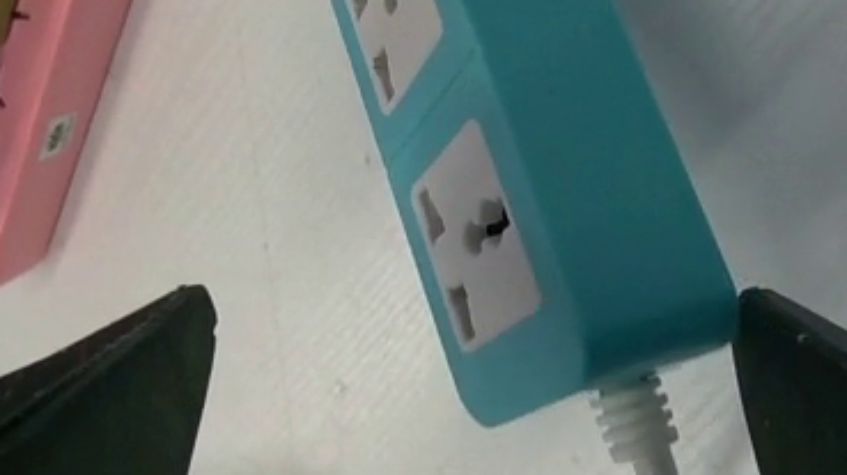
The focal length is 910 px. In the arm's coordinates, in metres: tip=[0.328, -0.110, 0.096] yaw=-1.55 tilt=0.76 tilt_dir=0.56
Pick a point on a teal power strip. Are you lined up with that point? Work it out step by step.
Teal power strip: pixel (529, 28)
Spot straight below the gripper: (483, 302)
Error right in the image ~ 0.005 m
Error up in the image ~ 0.046 m
Image right, in the arm's axes = (cos(yaw), sin(yaw)) = (cos(-1.55), sin(-1.55)) = (0.021, -1.000)
Image up, in the arm's axes = (-sin(yaw), cos(yaw)) = (1.000, 0.021)
Move = error right * image right + error up * image up = 0.005 * (0.021, -1.000) + 0.046 * (1.000, 0.021) = (0.046, -0.004) m
Goal = tip + move = (0.328, -0.110) + (0.046, -0.004) = (0.374, -0.114) m
Length of the move = sqrt(0.046**2 + (-0.004)**2) = 0.046 m
Lined up (within 0.02 m)? 0.046 >= 0.02, so no
